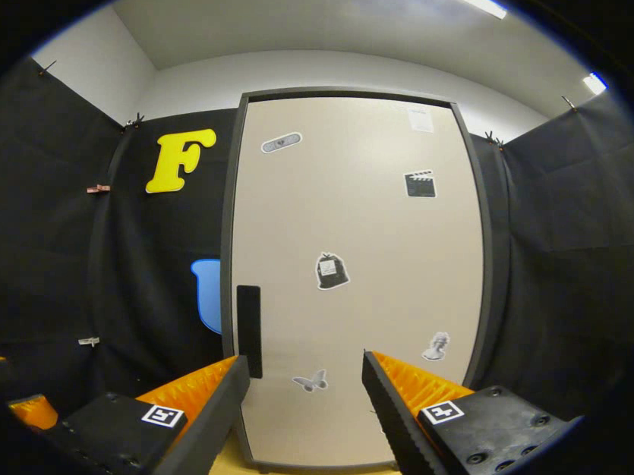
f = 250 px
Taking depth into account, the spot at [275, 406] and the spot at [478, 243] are 0.373 metres apart.
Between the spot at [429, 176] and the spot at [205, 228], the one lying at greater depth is the spot at [205, 228].
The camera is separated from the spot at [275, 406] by 0.256 metres.
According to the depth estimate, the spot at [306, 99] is 0.320 metres from the camera.
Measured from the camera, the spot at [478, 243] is 0.275 metres away.
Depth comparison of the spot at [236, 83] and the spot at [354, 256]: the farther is the spot at [236, 83].
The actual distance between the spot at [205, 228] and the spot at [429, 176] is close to 0.685 metres.
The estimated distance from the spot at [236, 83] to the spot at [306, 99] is 0.998 metres.
